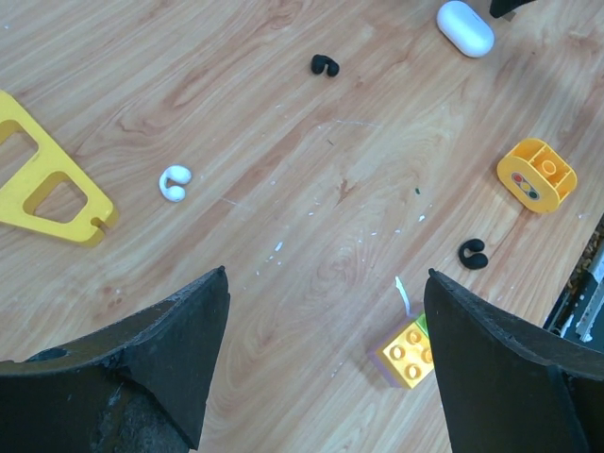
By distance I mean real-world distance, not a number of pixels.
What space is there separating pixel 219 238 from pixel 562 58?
1.388ft

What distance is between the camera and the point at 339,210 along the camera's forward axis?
33.8cm

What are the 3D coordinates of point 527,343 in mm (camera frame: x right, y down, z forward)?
(47, 25, 82)

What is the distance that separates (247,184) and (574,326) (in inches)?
11.96

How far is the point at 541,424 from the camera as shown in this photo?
0.067m

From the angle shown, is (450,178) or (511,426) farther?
(450,178)

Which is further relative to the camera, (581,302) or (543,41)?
(543,41)

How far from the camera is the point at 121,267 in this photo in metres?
0.301

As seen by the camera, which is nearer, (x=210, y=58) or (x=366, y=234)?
(x=366, y=234)

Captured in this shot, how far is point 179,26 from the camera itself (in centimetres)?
37.6

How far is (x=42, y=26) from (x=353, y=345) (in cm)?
36.6

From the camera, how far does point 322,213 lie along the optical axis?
335 millimetres

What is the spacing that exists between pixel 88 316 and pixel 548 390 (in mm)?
293

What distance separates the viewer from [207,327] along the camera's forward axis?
0.124 metres

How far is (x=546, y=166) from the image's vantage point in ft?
1.111

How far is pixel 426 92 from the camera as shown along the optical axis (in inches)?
15.41

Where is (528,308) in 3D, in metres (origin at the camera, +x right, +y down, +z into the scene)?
(0.193, 0.070, 0.333)

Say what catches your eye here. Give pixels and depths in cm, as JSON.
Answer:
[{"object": "white earbud", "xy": [174, 182], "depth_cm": 32.4}, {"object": "black earbud", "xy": [325, 65], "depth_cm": 37.4}]
